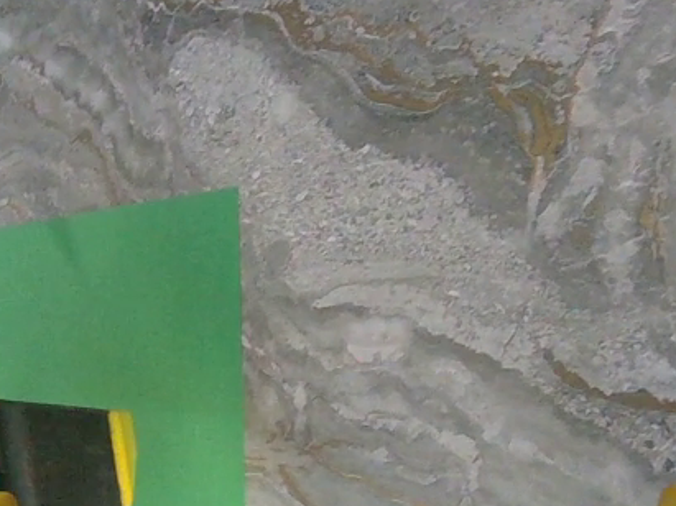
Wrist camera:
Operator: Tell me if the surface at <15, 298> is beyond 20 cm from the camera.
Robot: Yes
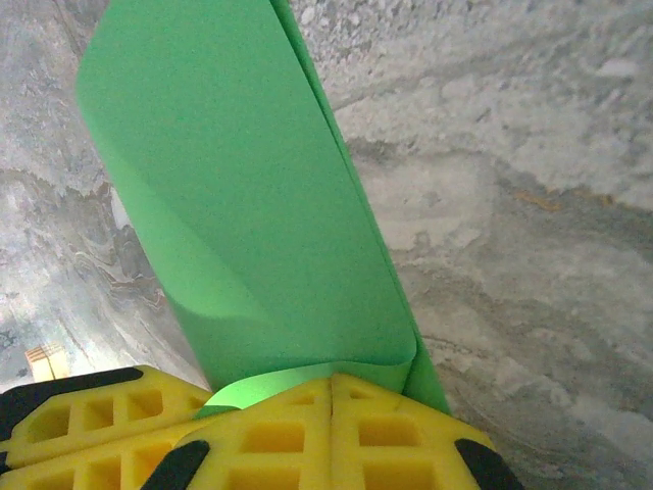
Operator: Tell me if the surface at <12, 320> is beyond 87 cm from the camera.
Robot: No
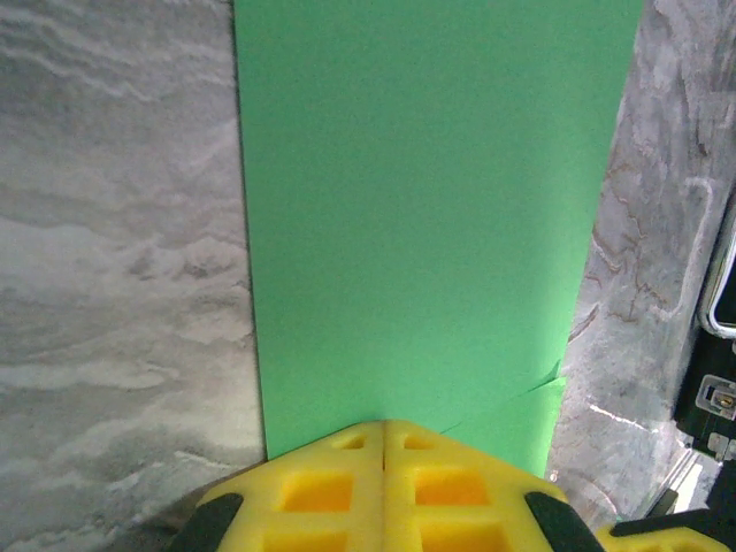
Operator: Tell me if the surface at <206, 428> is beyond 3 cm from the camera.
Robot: Yes
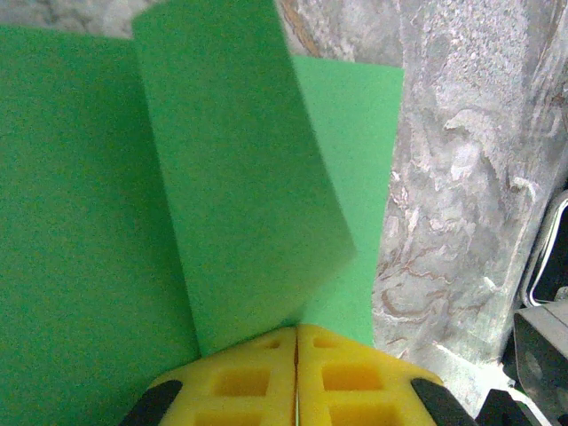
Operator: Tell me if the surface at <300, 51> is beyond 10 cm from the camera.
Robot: No
